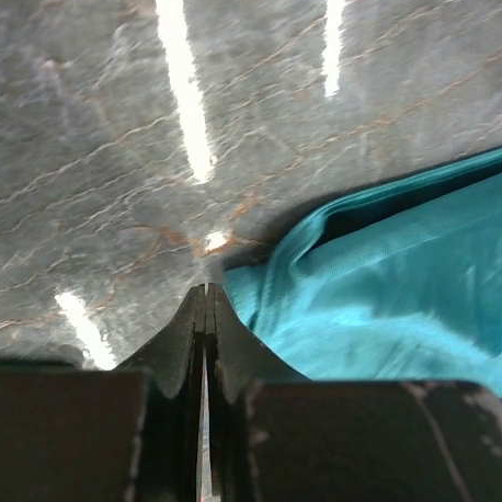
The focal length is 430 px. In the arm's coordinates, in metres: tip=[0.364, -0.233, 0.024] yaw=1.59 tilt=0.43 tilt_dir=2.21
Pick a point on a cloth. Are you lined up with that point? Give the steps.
Cloth: at (432, 285)
Where the gripper would land: (192, 269)
Offset right in the picture ≈ 0.127 m
Offset up in the picture ≈ -0.046 m
Picture right, in the arm's axes = (cos(yaw), sin(yaw)) = (cos(1.59), sin(1.59)) = (-0.019, 1.000)
Picture up, in the arm's axes = (-sin(yaw), cos(yaw)) = (-1.000, -0.019)
Move = offset right * picture right + offset up * picture up = 0.127 * (-0.019, 1.000) + (-0.046) * (-1.000, -0.019) = (0.044, 0.128) m
Target = tip + move = (0.364, -0.233) + (0.044, 0.128) = (0.408, -0.105) m
Length of the move = sqrt(0.044^2 + 0.128^2) = 0.135 m
Lined up (within 0.02 m)? 0.135 >= 0.02, so no
